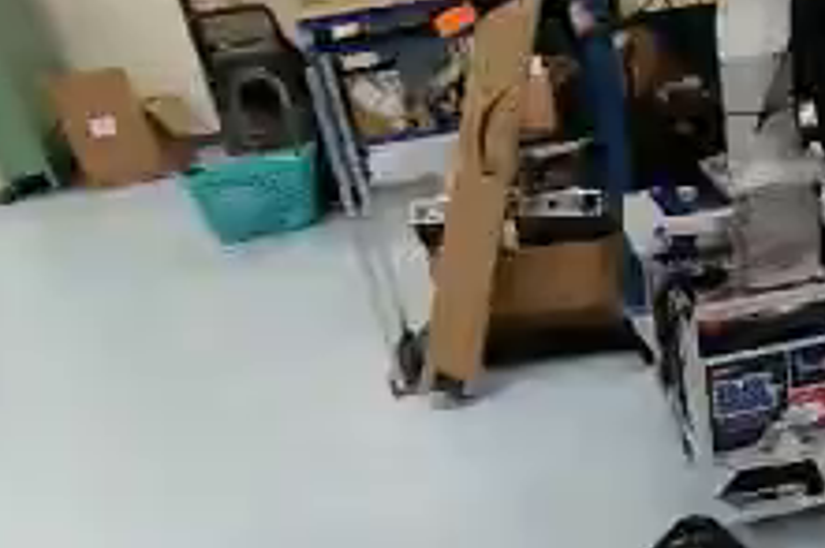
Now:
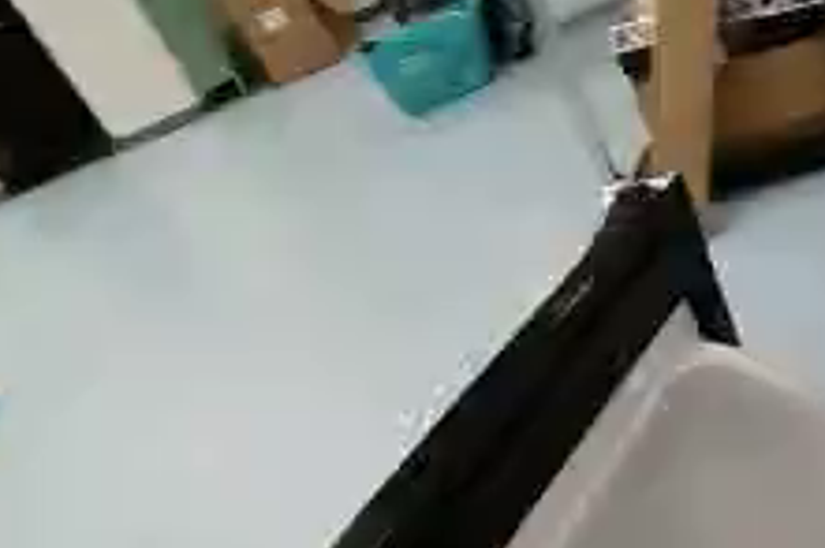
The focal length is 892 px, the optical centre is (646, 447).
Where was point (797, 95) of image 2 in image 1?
[574, 287]
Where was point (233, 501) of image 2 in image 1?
out of view
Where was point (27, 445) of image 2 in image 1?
out of view
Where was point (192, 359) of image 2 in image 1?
out of view
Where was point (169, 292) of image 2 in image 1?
out of view
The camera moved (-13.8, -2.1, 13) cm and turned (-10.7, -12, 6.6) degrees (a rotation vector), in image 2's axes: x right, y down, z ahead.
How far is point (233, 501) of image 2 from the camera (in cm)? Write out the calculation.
In image 1: out of view, so can't triangulate
Depth: about 192.6 cm
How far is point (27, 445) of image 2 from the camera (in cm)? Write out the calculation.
In image 1: out of view, so can't triangulate
Depth: about 257.1 cm
